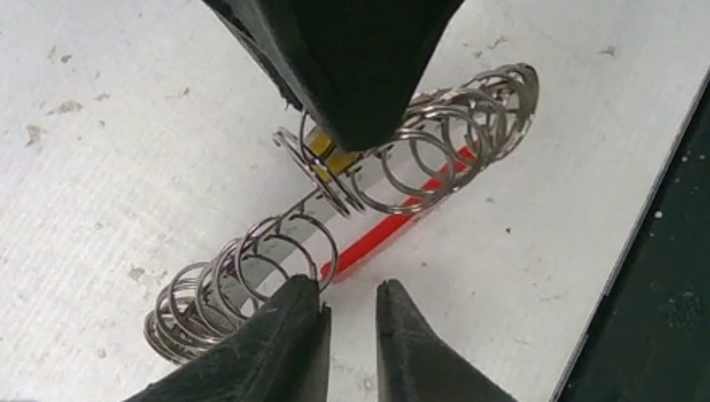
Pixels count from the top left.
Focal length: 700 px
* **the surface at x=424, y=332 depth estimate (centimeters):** 11.0
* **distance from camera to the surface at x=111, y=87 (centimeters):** 27.2
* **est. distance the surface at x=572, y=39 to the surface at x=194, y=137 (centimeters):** 15.2
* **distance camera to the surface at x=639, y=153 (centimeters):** 26.1
